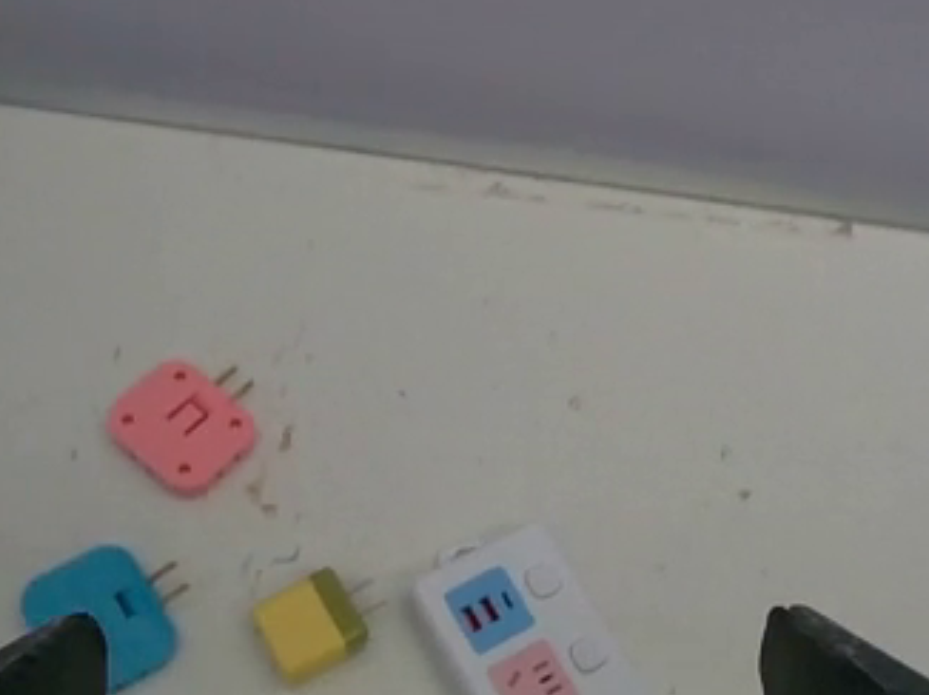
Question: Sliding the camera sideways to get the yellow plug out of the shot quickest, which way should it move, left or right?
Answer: Right.

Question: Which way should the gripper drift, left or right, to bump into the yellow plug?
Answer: Left.

